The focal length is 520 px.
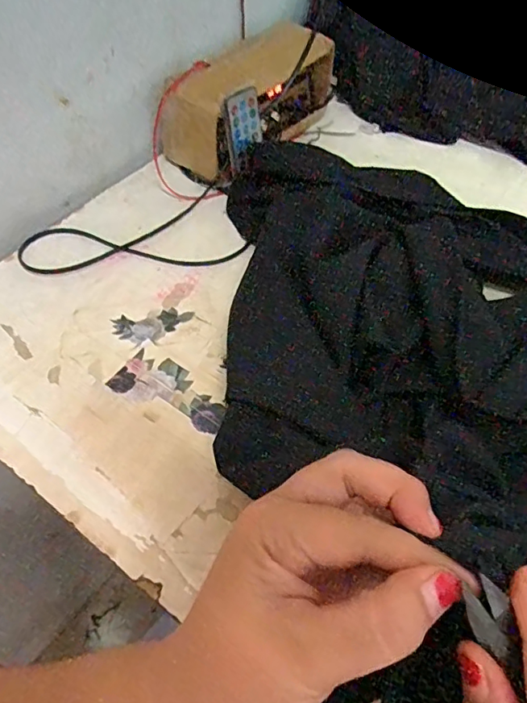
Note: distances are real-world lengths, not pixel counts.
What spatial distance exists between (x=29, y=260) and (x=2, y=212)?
1.81 inches

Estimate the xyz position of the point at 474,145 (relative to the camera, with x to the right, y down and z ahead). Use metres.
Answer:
(0.225, -0.219, 0.554)

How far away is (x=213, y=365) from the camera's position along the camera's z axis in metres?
0.394

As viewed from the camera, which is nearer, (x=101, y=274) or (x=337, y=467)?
(x=337, y=467)

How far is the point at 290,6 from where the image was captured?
1.848ft

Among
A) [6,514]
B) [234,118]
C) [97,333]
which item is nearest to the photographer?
[97,333]

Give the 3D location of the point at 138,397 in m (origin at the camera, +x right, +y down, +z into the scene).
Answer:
(-0.091, 0.033, 0.376)

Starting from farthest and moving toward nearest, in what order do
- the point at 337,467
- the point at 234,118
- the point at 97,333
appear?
1. the point at 234,118
2. the point at 97,333
3. the point at 337,467

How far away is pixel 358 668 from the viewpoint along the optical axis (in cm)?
16.4

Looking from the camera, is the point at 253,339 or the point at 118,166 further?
the point at 118,166

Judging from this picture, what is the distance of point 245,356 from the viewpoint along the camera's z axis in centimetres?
35.9

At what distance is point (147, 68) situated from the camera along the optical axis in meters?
0.478

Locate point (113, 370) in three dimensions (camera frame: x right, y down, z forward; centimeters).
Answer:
(-11.2, 1.4, 38.7)

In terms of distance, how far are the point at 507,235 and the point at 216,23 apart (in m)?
0.350

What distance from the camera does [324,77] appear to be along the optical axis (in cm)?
53.9

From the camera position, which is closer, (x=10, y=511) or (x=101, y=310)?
(x=101, y=310)

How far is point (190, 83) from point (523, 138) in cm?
33.9

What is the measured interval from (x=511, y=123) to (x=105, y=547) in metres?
0.545

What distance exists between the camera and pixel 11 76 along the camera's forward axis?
1.291ft

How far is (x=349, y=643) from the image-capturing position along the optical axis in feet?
0.533

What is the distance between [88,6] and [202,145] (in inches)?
5.28

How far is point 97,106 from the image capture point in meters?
0.458

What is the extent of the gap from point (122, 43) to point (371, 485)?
1.415ft
